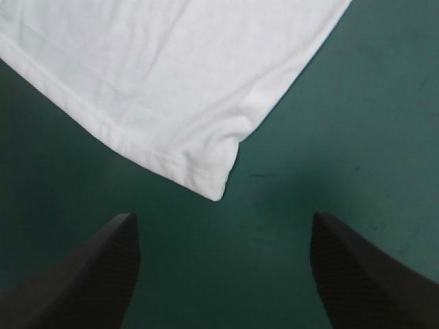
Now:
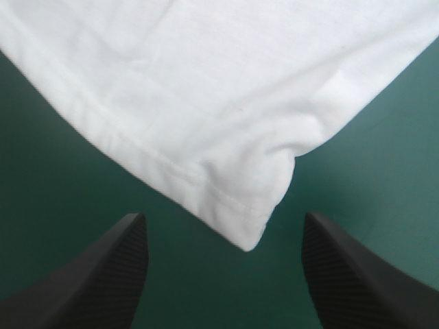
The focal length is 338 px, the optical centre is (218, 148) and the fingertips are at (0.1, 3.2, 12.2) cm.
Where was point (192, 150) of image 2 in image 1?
[175, 146]
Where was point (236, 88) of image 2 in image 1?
[198, 106]
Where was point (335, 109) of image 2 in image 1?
[256, 110]
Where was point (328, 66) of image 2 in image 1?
[249, 86]
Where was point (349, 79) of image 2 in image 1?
[261, 92]
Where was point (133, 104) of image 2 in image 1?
[138, 124]
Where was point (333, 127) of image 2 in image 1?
[256, 121]
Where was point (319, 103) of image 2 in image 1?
[246, 108]
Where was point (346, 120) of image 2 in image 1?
[263, 116]
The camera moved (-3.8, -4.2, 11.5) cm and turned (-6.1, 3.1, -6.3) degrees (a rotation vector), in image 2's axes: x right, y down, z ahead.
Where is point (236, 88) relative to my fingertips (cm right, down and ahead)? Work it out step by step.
Same point in image 1: (198, 106)
Lens distortion: small
Corrected for the turn = (198, 106) rotated by (6.1, -3.1, 6.3) degrees = (186, 66)
Shift in x = 186 − 236 = -50 px
Pixels from centre = 186 − 218 = -32 px
Depth = (focal length × move right − pixels from centre × move ahead) ÷ shift = (338 × (-3.8) − (-32) × 11.5) ÷ (-50) = (-1284.4 − (-368)) ÷ (-50) = -916.4 ÷ (-50) = 18.3 cm
Right of the camera = (x − centre x) × depth ÷ focal length = (236 − 218) × 18.3 ÷ 338 = 1.0 cm
Down from the camera = (y − centre y) × depth ÷ focal length = (88 − 148) × 18.3 ÷ 338 = -3.2 cm
From the fingertips = (right, down, depth) − fingertips = (1.0, -3.2, 18.3) − (0.1, 3.2, 12.2) = (0.9, -6.4, 6.1) cm
Is that point where the fingertips would close? no
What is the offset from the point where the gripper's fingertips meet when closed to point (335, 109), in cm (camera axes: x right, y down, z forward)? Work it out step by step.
Same point in image 1: (256, 110)
Lens distortion: small
Corrected for the turn = (256, 110) rotated by (6.1, -3.1, 6.3) degrees = (244, 77)
Shift in x = 244 − 335 = -91 px
Pixels from centre = 244 − 218 = 26 px
Depth = (focal length × move right − pixels from centre × move ahead) ÷ shift = (338 × (-3.8) − 26 × 11.5) ÷ (-91) = (-1284.4 − 299) ÷ (-91) = -1583.4 ÷ (-91) = 17.4 cm
Right of the camera = (x − centre x) × depth ÷ focal length = (335 − 218) × 17.4 ÷ 338 = 6.0 cm
Down from the camera = (y − centre y) × depth ÷ focal length = (109 − 148) × 17.4 ÷ 338 = -2.0 cm
From the fingertips = (right, down, depth) − fingertips = (6.0, -2.0, 17.4) − (0.1, 3.2, 12.2) = (5.9, -5.2, 5.2) cm
Is that point where the fingertips would close? no
